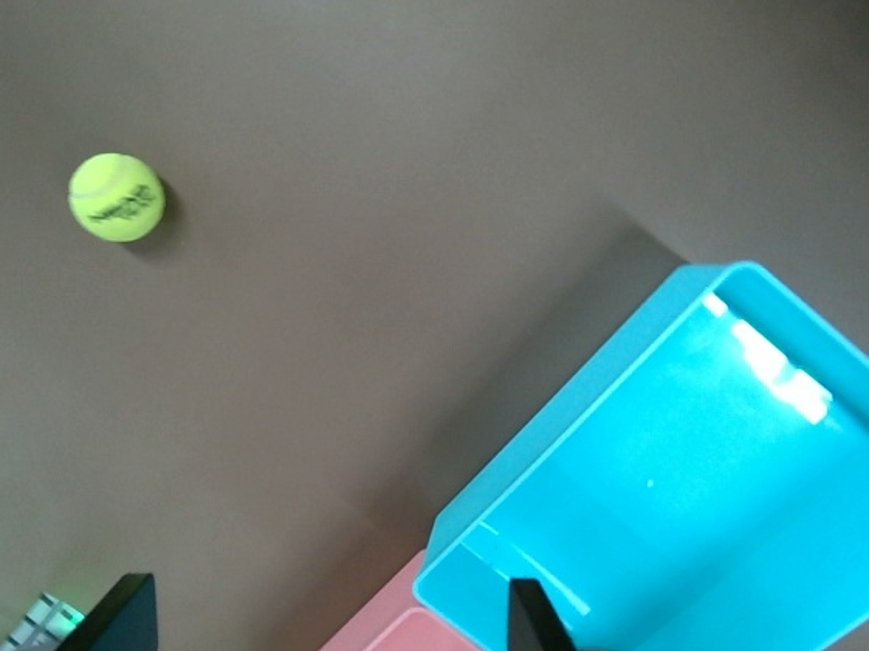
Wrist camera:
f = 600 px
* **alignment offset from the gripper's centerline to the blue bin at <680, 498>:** 26.9 cm to the right, 8.4 cm down.
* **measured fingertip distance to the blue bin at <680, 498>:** 43.2 cm.
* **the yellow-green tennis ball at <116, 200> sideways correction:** 17.6 cm to the left.
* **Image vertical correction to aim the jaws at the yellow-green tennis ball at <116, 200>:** Up.
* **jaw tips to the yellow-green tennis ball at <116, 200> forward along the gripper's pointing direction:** 29.1 cm.
